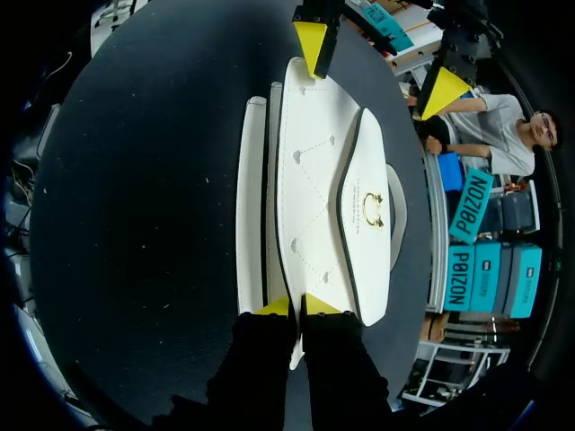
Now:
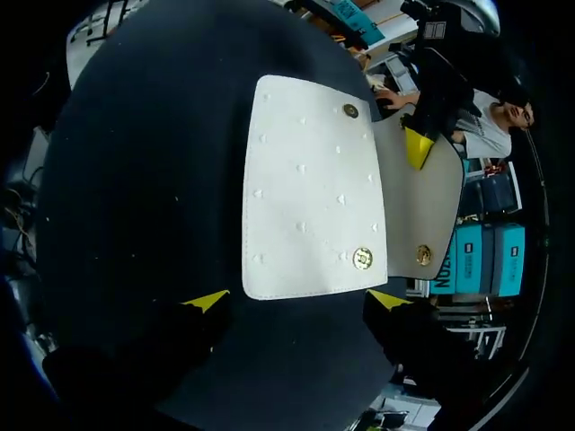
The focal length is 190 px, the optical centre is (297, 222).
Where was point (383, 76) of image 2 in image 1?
[408, 85]
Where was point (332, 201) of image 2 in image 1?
moved
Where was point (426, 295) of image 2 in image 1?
[439, 311]
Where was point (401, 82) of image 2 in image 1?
hidden
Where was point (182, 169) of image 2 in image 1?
[218, 145]
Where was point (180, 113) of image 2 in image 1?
[219, 83]
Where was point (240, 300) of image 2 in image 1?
hidden
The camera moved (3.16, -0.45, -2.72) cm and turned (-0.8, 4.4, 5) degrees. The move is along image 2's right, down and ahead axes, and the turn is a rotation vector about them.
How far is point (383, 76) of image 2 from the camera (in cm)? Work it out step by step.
In image 1: (408, 85)
Lens distortion: too large to triangulate
Depth by eye ≈ 225.5 cm
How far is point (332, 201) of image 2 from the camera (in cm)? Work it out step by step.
In image 1: it moved, so can't triangulate
Depth by eye ≈ 15.4 cm
